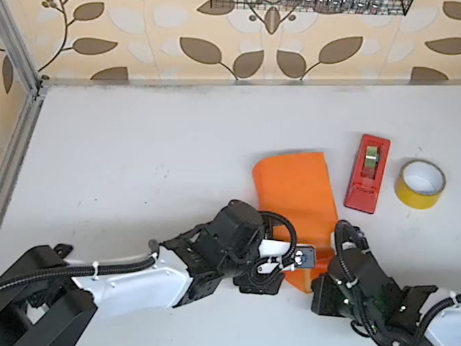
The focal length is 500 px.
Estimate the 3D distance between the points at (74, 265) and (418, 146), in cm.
82.7
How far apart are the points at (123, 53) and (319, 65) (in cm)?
47.5
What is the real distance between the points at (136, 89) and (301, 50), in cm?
41.2
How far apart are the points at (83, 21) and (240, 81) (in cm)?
40.1
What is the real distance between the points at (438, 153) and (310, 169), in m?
0.313
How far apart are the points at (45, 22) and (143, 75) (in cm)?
25.6
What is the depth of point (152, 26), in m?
1.135
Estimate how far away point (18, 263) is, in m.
0.486
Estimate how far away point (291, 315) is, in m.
0.892
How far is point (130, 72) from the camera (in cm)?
125.1
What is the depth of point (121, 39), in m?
1.166
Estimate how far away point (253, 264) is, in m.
0.766
